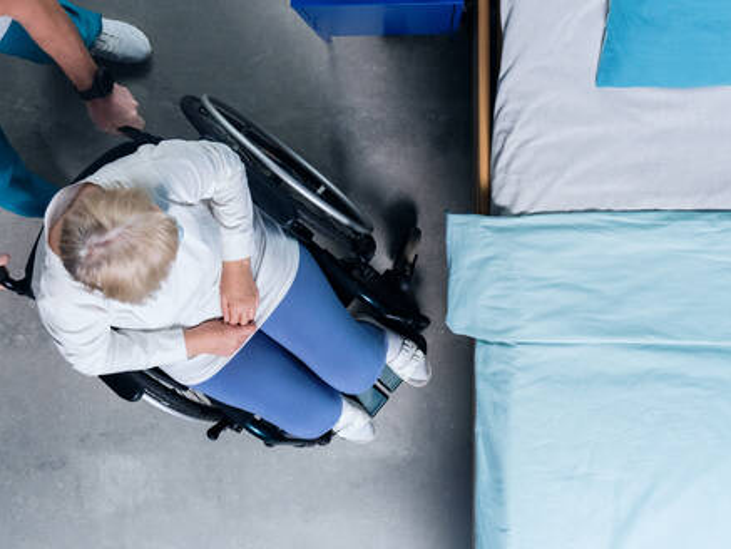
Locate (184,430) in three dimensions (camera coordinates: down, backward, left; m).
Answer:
(0.54, -2.01, 0.61)

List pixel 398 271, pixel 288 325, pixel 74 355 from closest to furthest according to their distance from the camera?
1. pixel 74 355
2. pixel 288 325
3. pixel 398 271

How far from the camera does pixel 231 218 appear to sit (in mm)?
1172

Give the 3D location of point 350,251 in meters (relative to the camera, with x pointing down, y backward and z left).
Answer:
(-0.08, -1.95, 0.05)

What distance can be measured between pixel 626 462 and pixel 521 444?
248 mm

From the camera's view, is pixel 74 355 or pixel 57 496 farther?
pixel 57 496

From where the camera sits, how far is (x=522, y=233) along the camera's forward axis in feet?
4.44

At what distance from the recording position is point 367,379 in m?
1.64

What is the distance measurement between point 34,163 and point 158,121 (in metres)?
0.46

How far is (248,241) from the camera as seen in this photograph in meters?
1.20

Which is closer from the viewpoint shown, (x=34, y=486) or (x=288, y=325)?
(x=288, y=325)

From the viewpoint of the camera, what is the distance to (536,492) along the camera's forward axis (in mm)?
1325

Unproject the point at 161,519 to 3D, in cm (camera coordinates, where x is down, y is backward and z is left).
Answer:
(85, -203, 70)

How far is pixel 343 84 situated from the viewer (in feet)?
6.51

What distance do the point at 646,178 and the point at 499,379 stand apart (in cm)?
61

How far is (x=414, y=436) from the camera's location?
193 centimetres

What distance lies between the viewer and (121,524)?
2036 millimetres

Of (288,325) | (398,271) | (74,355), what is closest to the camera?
(74,355)

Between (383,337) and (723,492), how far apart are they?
3.11ft

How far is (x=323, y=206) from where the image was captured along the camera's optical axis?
4.98ft

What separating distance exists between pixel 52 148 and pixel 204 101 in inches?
33.8

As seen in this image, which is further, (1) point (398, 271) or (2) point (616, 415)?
(1) point (398, 271)

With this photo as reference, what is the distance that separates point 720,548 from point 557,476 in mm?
403
